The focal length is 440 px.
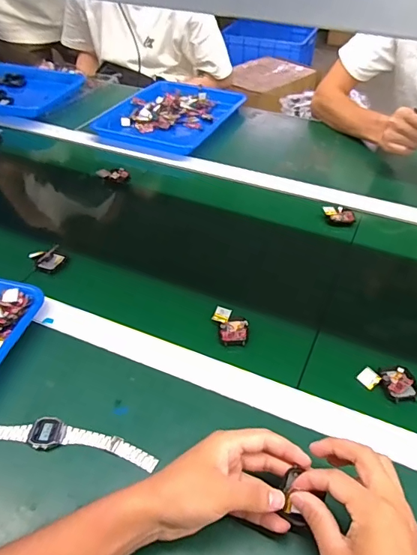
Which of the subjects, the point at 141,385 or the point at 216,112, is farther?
the point at 216,112

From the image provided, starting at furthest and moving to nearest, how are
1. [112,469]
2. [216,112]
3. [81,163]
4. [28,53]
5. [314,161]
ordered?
[81,163] > [28,53] > [216,112] > [314,161] > [112,469]

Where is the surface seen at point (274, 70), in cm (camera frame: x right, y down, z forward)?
(34.8, -107.5, 233.7)

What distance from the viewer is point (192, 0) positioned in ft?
0.951

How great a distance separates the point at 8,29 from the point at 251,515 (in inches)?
57.59

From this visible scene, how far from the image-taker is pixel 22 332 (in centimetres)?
52.8

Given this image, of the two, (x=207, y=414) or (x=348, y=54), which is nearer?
(x=207, y=414)

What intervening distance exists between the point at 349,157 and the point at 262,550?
29.09 inches

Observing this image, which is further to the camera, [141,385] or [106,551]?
[141,385]

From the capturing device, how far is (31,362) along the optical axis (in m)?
0.510

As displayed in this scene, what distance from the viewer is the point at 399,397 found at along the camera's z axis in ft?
1.586

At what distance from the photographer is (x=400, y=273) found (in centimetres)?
106.7

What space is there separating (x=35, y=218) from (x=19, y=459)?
1436mm

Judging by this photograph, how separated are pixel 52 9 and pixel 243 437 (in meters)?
1.355

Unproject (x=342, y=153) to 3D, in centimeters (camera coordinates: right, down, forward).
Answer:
(26.9, -24.9, 89.1)

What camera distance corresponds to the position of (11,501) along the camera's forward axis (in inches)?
16.06

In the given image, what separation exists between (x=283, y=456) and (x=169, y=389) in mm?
164

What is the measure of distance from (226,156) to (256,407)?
0.555m

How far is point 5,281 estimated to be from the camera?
58.7 centimetres

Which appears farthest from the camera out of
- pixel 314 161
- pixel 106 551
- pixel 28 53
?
pixel 28 53

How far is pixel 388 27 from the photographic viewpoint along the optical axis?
0.841ft

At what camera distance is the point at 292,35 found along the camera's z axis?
2524 mm

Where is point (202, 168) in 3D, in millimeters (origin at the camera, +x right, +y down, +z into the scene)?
(-12, -210, 867)
